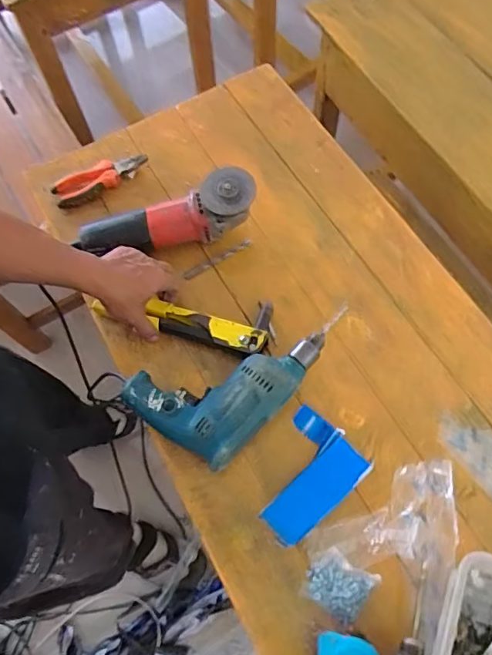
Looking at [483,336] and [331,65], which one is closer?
[483,336]

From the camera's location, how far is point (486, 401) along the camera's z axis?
673mm

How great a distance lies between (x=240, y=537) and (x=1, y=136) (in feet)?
3.955

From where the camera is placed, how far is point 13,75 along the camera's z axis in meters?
1.357

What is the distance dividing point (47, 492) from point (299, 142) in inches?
25.50

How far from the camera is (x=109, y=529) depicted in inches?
32.92

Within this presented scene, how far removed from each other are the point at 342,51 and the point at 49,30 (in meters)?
0.662

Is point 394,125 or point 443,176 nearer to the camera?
point 443,176

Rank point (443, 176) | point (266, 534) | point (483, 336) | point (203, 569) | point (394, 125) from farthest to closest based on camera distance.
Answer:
point (203, 569) → point (394, 125) → point (443, 176) → point (483, 336) → point (266, 534)

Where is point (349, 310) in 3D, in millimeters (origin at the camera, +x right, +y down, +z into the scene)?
(144, -23, 726)

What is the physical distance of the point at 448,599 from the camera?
1.787ft

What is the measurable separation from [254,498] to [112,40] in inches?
88.29

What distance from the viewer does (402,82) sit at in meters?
0.892

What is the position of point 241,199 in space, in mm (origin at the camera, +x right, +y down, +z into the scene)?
(-6, -175, 710)

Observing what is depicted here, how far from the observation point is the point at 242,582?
0.596 meters

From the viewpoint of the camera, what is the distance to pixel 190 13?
54.50 inches

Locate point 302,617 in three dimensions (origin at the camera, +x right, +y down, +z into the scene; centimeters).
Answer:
(6.3, 32.4, 57.5)

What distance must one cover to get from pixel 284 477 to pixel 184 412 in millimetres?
147

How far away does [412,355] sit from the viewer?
0.704 meters

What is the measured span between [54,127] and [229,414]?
0.998 meters

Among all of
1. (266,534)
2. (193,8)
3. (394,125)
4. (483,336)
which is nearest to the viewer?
(266,534)

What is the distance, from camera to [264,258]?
30.59 inches

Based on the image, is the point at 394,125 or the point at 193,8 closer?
the point at 394,125
